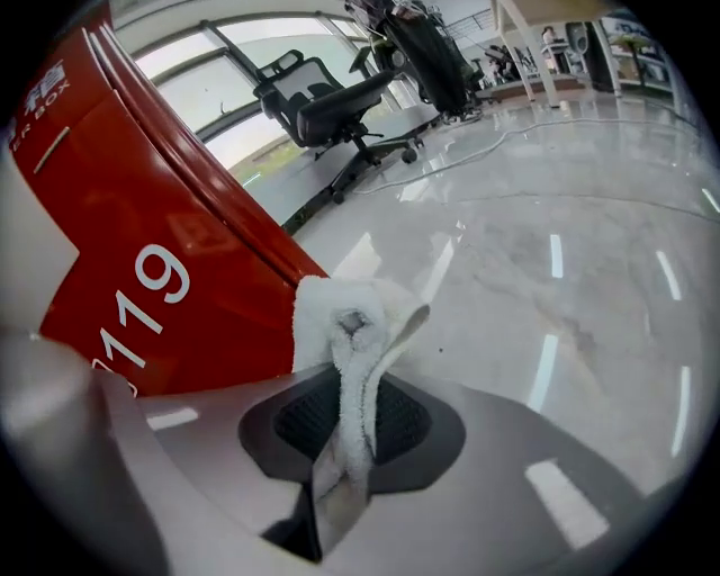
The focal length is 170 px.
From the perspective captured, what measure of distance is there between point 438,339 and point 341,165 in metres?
1.375

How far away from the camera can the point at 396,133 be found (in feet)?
4.063

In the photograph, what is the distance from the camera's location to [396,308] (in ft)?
0.321

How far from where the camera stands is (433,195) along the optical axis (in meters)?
0.315

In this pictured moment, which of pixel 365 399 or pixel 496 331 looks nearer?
pixel 365 399

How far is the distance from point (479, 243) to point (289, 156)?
163.0 cm

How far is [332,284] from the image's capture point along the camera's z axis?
0.108 meters

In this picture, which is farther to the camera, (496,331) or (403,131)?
(403,131)

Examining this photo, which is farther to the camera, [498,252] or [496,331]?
[498,252]

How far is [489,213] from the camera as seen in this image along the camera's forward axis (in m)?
0.188

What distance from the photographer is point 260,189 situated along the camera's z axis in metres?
0.852

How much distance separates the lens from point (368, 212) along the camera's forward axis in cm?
47.0

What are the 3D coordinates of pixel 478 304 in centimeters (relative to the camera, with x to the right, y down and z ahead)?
(10.7, 1.8, 13.0)

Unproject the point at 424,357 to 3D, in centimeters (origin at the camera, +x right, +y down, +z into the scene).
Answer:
(5.7, 6.1, 13.0)

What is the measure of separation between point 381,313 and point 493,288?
0.378 feet

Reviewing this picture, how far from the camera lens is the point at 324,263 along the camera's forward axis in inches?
15.54

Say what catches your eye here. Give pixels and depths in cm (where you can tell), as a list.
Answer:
- black office chair (325, 108)
- bunched white terry cloth (344, 322): 9.9 cm

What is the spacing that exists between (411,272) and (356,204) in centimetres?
51.2
